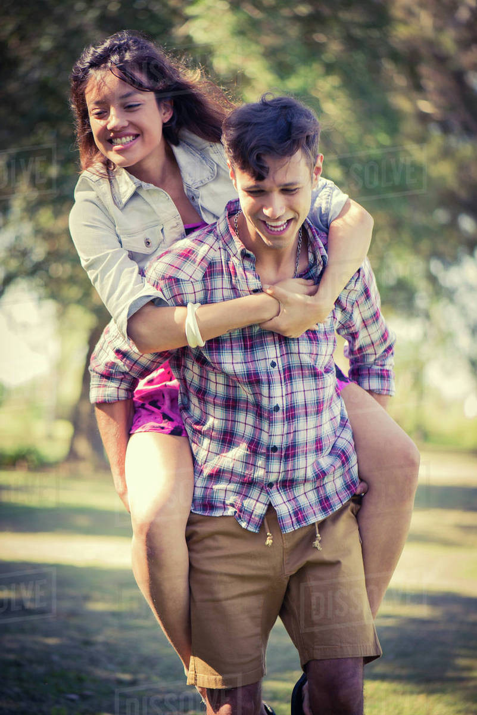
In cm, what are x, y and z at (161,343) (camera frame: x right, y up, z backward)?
(-20, 4, -204)

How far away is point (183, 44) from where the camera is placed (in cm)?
747

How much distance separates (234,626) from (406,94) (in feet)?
30.5

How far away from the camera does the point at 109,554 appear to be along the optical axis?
289 inches

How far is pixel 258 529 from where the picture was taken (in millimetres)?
2092

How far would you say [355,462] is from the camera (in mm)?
2275

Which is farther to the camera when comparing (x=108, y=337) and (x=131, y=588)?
(x=131, y=588)

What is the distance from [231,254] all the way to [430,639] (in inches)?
140

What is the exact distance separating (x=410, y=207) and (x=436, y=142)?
1595 millimetres

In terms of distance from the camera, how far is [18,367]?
9.55 meters

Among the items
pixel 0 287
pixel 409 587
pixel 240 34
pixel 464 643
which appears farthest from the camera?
pixel 0 287

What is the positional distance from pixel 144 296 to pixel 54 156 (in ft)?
20.6

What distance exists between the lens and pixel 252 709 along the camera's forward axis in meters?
2.11

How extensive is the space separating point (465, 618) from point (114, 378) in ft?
12.7

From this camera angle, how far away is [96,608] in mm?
5461

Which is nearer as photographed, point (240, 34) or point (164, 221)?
point (164, 221)

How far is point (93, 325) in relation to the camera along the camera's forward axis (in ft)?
34.2

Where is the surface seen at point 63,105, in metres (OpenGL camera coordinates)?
(-1.79, 2.58, -7.83)

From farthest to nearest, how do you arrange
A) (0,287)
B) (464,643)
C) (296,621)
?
1. (0,287)
2. (464,643)
3. (296,621)

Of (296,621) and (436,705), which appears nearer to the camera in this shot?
(296,621)

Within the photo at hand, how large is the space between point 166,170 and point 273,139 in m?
0.71

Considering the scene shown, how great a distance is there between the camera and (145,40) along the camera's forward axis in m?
2.59

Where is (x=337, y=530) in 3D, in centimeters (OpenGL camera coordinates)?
(28, -49, -215)
